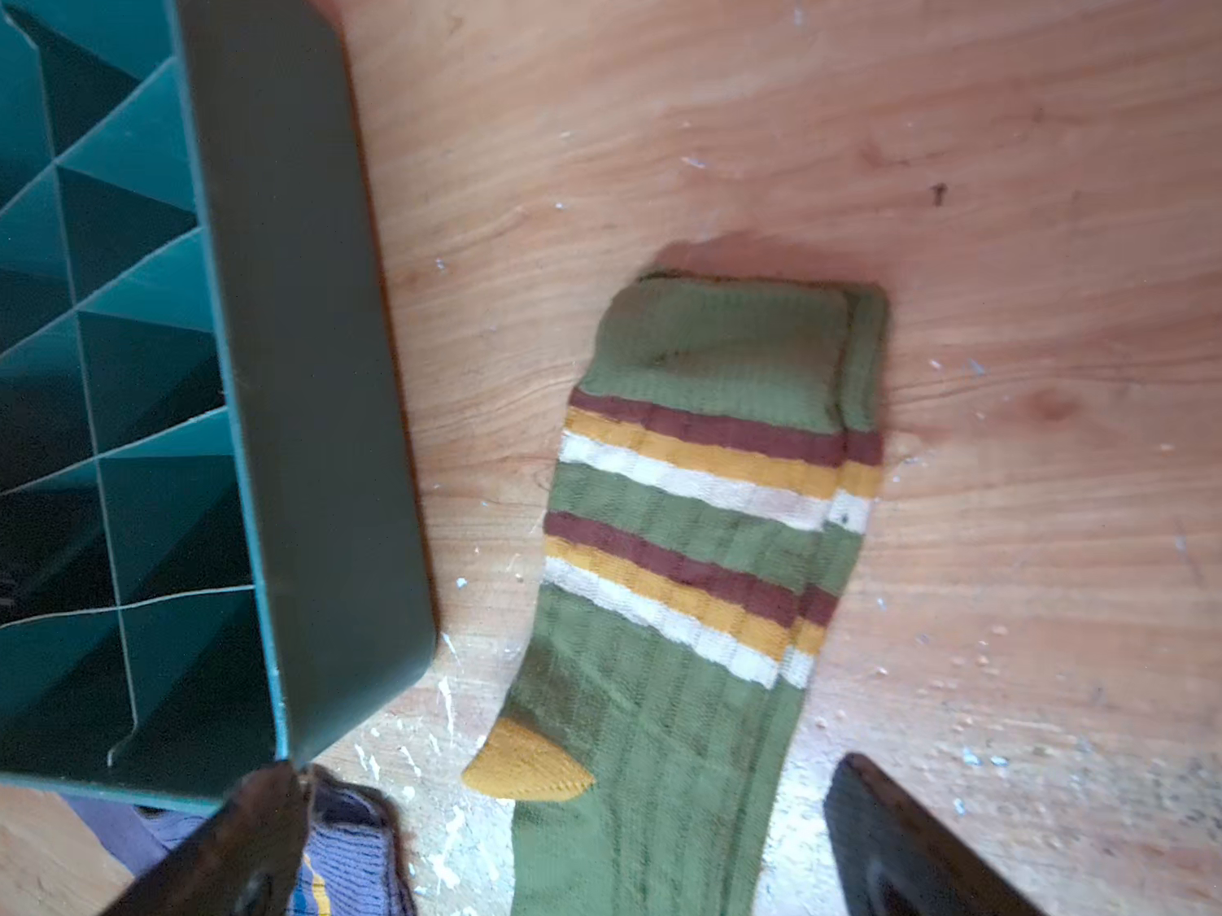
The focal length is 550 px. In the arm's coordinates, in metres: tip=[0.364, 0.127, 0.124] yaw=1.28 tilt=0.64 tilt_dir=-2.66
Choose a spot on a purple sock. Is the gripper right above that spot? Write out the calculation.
Purple sock: at (347, 887)
Spot straight below the gripper: (697, 627)
Error right in the picture: about -0.159 m
Error up in the picture: about -0.131 m
Picture right, in the arm's axes = (cos(yaw), sin(yaw)) = (cos(1.28), sin(1.28)) = (0.287, 0.958)
Picture up, in the arm's axes = (-sin(yaw), cos(yaw)) = (-0.958, 0.287)
Move = error right * picture right + error up * picture up = -0.159 * (0.287, 0.958) + (-0.131) * (-0.958, 0.287) = (0.080, -0.190) m
Goal = tip + move = (0.364, 0.127) + (0.080, -0.190) = (0.444, -0.063) m
Distance to move = sqrt(0.080^2 + (-0.190)^2) = 0.206 m
Lined up (within 0.02 m)? 0.206 >= 0.02, so no
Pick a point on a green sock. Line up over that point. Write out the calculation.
Green sock: at (693, 548)
Spot straight below the gripper: (697, 627)
Error right in the picture: about -0.001 m
Error up in the picture: about 0.025 m
Picture right, in the arm's axes = (cos(yaw), sin(yaw)) = (cos(1.28), sin(1.28)) = (0.287, 0.958)
Picture up, in the arm's axes = (-sin(yaw), cos(yaw)) = (-0.958, 0.287)
Move = error right * picture right + error up * picture up = -0.001 * (0.287, 0.958) + 0.025 * (-0.958, 0.287) = (-0.024, 0.006) m
Goal = tip + move = (0.364, 0.127) + (-0.024, 0.006) = (0.340, 0.133) m
Distance to move = sqrt((-0.024)^2 + 0.006^2) = 0.025 m
Lined up before moving (within 0.02 m)? 0.025 >= 0.02, so no
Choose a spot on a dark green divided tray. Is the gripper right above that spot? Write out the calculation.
Dark green divided tray: at (313, 422)
Spot straight below the gripper: (697, 627)
Error right in the picture: about -0.123 m
Error up in the picture: about 0.065 m
Picture right, in the arm's axes = (cos(yaw), sin(yaw)) = (cos(1.28), sin(1.28)) = (0.287, 0.958)
Picture up, in the arm's axes = (-sin(yaw), cos(yaw)) = (-0.958, 0.287)
Move = error right * picture right + error up * picture up = -0.123 * (0.287, 0.958) + 0.065 * (-0.958, 0.287) = (-0.098, -0.099) m
Goal = tip + move = (0.364, 0.127) + (-0.098, -0.099) = (0.266, 0.028) m
Distance to move = sqrt((-0.098)^2 + (-0.099)^2) = 0.139 m
Lined up (within 0.02 m)? 0.139 >= 0.02, so no
